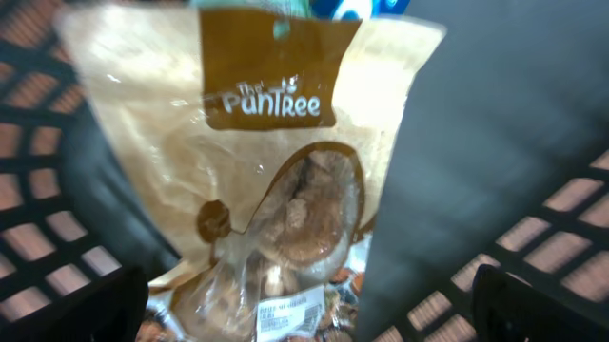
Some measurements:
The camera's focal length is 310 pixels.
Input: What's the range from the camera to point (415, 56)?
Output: 189 mm.
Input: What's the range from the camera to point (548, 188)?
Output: 191 mm.
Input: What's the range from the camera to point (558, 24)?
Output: 190 mm.
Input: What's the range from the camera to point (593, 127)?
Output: 195 mm.
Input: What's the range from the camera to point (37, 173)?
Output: 175 mm.
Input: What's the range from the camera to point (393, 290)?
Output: 205 mm.
